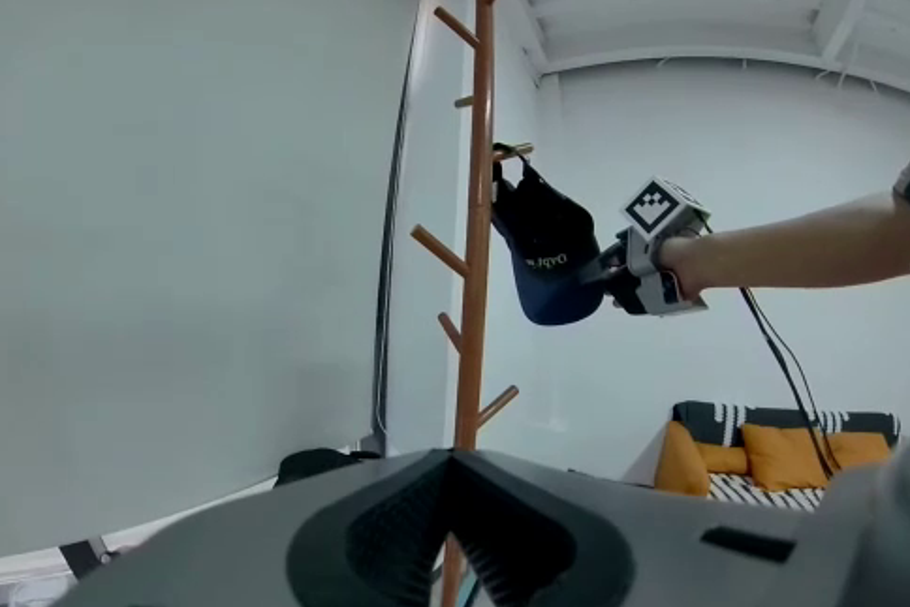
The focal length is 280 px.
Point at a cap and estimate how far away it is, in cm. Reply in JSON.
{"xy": [546, 230], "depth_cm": 41.2}
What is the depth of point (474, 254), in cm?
36.8
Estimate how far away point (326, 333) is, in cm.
72.6
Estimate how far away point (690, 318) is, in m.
1.188
